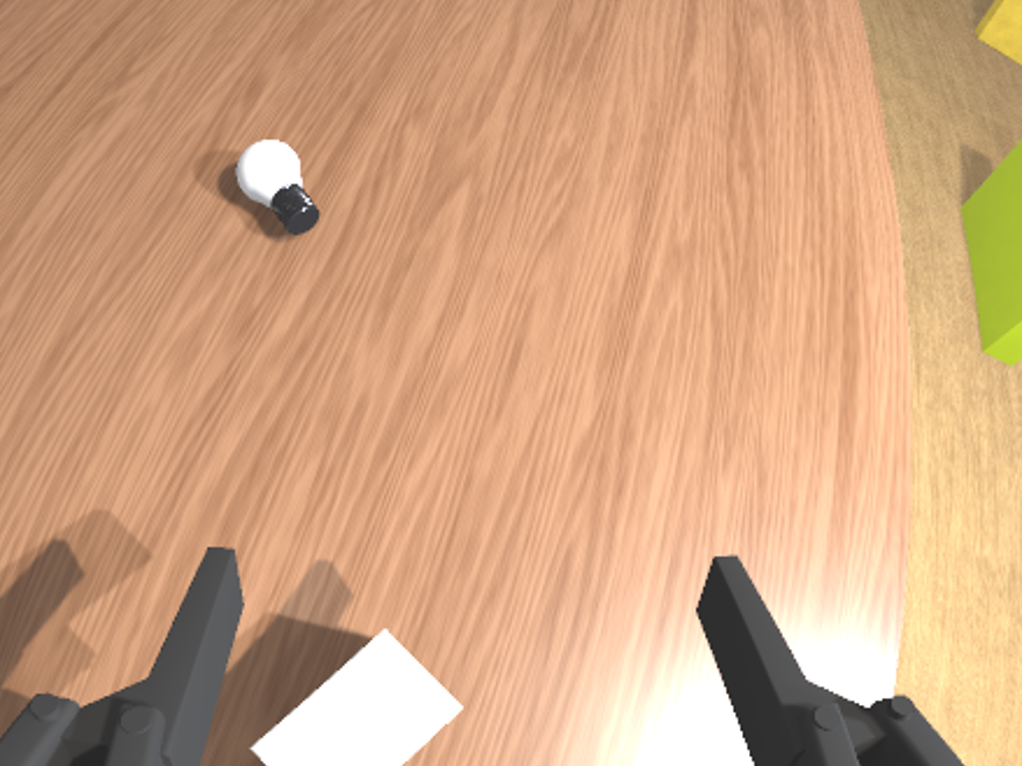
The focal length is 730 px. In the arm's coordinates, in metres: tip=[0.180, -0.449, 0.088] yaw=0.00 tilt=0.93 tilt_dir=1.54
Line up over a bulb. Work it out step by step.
Bulb: at (278, 185)
Spot straight below the gripper: (428, 649)
Error right in the picture ≈ -0.073 m
Error up in the picture ≈ 0.188 m
Picture right, in the arm's axes = (cos(yaw), sin(yaw)) = (cos(0.00), sin(0.00)) = (1.000, 0.000)
Picture up, in the arm's axes = (-sin(yaw), cos(yaw)) = (0.000, 1.000)
Move = error right × picture right + error up × picture up = -0.073 × (1.000, 0.000) + 0.188 × (0.000, 1.000) = (-0.073, 0.188) m
New position = tip + move = (0.180, -0.449) + (-0.073, 0.188) = (0.107, -0.261) m
Length of the move = √((-0.073)² + 0.188²) = 0.202 m
Already lined up (within 0.02 m)? 0.202 ≥ 0.02, so no
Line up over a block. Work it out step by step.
Block: at (357, 729)
Spot straight below the gripper: (428, 649)
Error right in the picture ≈ -0.023 m
Error up in the picture ≈ -0.030 m
Picture right, in the arm's axes = (cos(yaw), sin(yaw)) = (cos(0.00), sin(0.00)) = (1.000, 0.000)
Picture up, in the arm's axes = (-sin(yaw), cos(yaw)) = (0.000, 1.000)
Move = error right × picture right + error up × picture up = -0.023 × (1.000, 0.000) + (-0.030) × (0.000, 1.000) = (-0.023, -0.030) m
New position = tip + move = (0.180, -0.449) + (-0.023, -0.030) = (0.157, -0.479) m
Length of the move = √((-0.023)² + (-0.030)²) = 0.038 m
Already lined up (within 0.02 m)? 0.038 ≥ 0.02, so no
